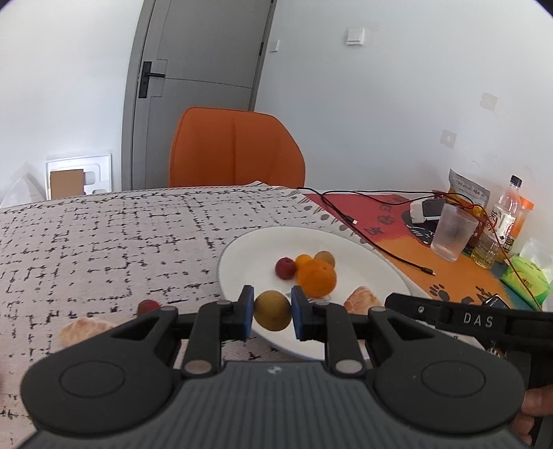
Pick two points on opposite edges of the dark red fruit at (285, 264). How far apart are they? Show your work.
Physical size ~ 2.5 cm
Opposite edges: (285, 257), (285, 279)
Size in pixels = 279 - 257 = 22 px
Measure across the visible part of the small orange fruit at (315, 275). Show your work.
Physical size ~ 4.1 cm
Opposite edges: (306, 261), (327, 294)
Size in pixels = sqrt((327 - 306)**2 + (294 - 261)**2) = 39 px
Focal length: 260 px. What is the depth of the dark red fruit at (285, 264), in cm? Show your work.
Distance = focal length * physical size / size in pixels = 260 * 2.5 / 22 = 29.5 cm
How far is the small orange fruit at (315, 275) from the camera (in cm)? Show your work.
Distance = focal length * physical size / size in pixels = 260 * 4.1 / 39 = 27.3 cm
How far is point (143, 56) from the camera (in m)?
1.111
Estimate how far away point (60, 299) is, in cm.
18.0
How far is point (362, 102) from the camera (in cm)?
93.4
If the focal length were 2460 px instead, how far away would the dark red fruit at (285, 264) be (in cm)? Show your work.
Distance = focal length * physical size / size in pixels = 2460 * 2.5 / 22 = 279.5 cm
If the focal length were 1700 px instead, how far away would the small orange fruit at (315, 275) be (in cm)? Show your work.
Distance = focal length * physical size / size in pixels = 1700 * 4.1 / 39 = 178.7 cm
